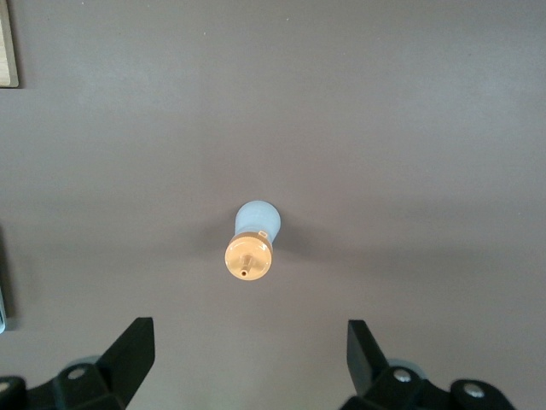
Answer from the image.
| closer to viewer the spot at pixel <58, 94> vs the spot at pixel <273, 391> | The spot at pixel <58, 94>. |
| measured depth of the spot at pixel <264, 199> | 20.4 inches. |
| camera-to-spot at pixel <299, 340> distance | 22.6 inches. |
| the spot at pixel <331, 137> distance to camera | 19.5 inches. |
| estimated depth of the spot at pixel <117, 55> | 18.7 inches. |
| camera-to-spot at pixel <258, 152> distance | 19.7 inches. |
